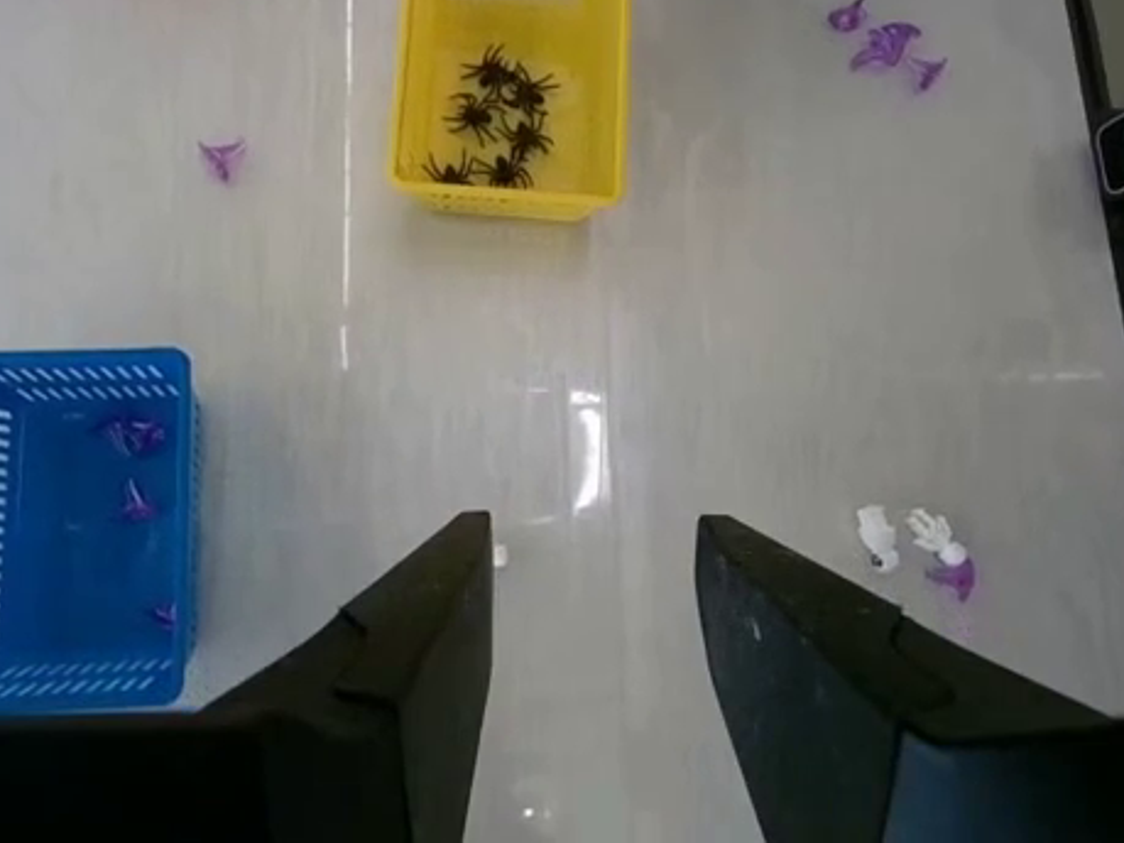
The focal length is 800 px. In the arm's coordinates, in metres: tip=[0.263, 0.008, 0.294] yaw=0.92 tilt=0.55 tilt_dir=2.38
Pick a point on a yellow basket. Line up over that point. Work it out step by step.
Yellow basket: pixel (544, 8)
Spot straight below the gripper: (509, 565)
Offset right in the picture ≈ 0.018 m
Offset up in the picture ≈ 0.305 m
Picture right, in the arm's axes = (cos(yaw), sin(yaw)) = (cos(0.92), sin(0.92)) = (0.606, 0.796)
Picture up, in the arm's axes = (-sin(yaw), cos(yaw)) = (-0.796, 0.606)
Move = offset right × picture right + offset up × picture up = 0.018 × (0.606, 0.796) + 0.305 × (-0.796, 0.606) = (-0.232, 0.199) m
Target = tip + move = (0.263, 0.008) + (-0.232, 0.199) = (0.031, 0.207) m
Distance to move = √((-0.232)² + 0.199²) = 0.306 m
Lined up before the move (within 0.02 m)? 0.306 ≥ 0.02, so no
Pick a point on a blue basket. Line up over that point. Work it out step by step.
Blue basket: pixel (47, 623)
Spot straight below the gripper: (509, 565)
Offset right in the picture ≈ -0.222 m
Offset up in the picture ≈ -0.028 m
Picture right, in the arm's axes = (cos(yaw), sin(yaw)) = (cos(0.92), sin(0.92)) = (0.606, 0.796)
Picture up, in the arm's axes = (-sin(yaw), cos(yaw)) = (-0.796, 0.606)
Move = offset right × picture right + offset up × picture up = -0.222 × (0.606, 0.796) + (-0.028) × (-0.796, 0.606) = (-0.112, -0.194) m
Target = tip + move = (0.263, 0.008) + (-0.112, -0.194) = (0.151, -0.186) m
Distance to move = √((-0.112)² + (-0.194)²) = 0.224 m
Lined up before the move (within 0.02 m)? 0.224 ≥ 0.02, so no
